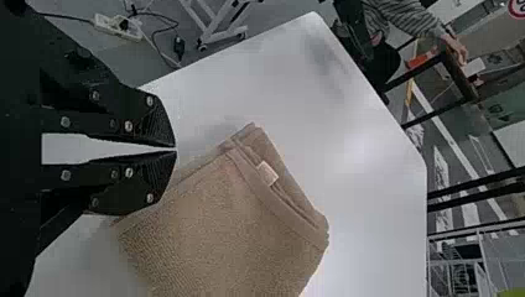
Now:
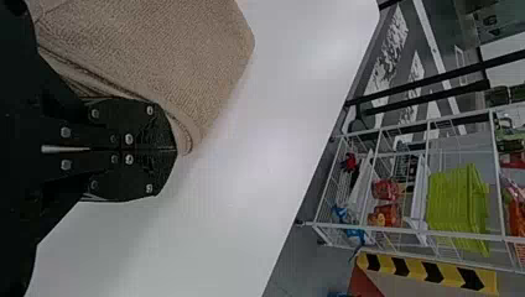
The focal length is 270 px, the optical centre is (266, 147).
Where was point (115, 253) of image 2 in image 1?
out of view
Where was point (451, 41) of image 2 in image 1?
[463, 131]
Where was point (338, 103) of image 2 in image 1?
[424, 263]
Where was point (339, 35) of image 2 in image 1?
[409, 200]
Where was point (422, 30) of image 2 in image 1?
[436, 126]
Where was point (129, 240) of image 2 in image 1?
out of view
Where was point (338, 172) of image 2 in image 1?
hidden
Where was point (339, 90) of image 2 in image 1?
[422, 251]
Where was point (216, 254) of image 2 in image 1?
out of view
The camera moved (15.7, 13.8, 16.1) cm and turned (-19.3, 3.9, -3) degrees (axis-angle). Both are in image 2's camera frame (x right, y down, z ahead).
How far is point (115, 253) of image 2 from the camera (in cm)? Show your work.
Match in image 1: out of view, so can't triangulate
Depth ≈ 20.5 cm
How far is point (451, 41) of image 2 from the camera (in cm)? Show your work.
Match in image 1: (463, 131)
Lens distortion: small
Without the rotation = (463, 131) rotated by (19.3, -3.9, 3) degrees = (452, 48)
Disparity in y = 48 - 41 = 7 px, too small to triangulate
Depth ≈ 604.7 cm
